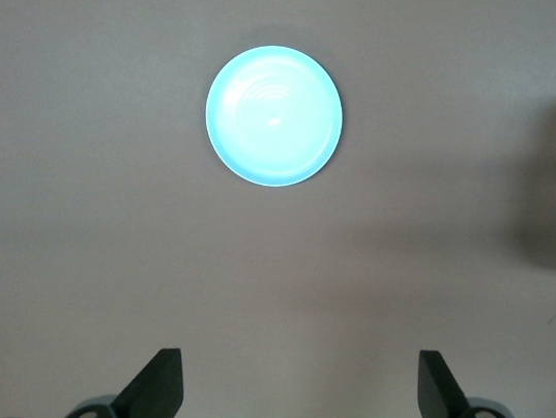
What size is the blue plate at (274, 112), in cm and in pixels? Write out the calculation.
Physical size ≈ 18.7 cm
Opposite edges: (274, 46), (274, 186)
Size in the image = 186 - 46 = 140 px
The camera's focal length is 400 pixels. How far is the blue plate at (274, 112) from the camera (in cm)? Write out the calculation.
Depth = focal length * physical size / size in the image = 400 * 18.7 / 140 = 53.4 cm
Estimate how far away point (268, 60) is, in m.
0.539
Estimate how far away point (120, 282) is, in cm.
62.8
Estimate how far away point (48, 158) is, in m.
0.584
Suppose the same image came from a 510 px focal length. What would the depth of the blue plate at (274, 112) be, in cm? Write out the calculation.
Depth = focal length * physical size / size in the image = 510 * 18.7 / 140 = 68.1 cm
